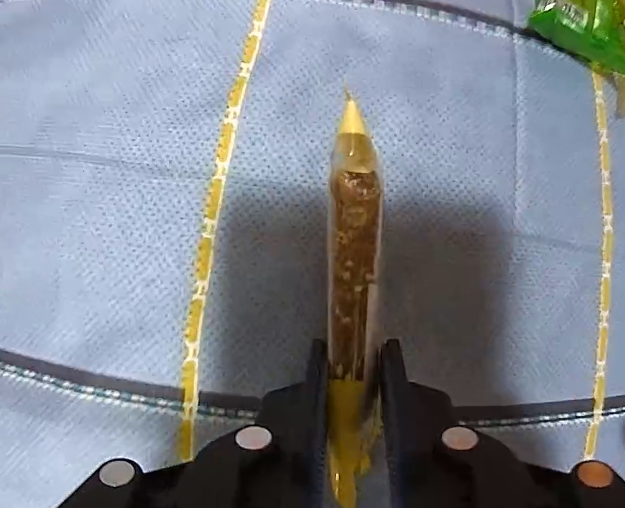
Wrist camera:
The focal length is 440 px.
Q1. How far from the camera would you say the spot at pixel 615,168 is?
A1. 16.1cm

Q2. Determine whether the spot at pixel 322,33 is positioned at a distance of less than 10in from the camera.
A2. yes

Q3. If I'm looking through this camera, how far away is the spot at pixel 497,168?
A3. 15.7cm

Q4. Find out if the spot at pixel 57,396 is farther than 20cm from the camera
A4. no

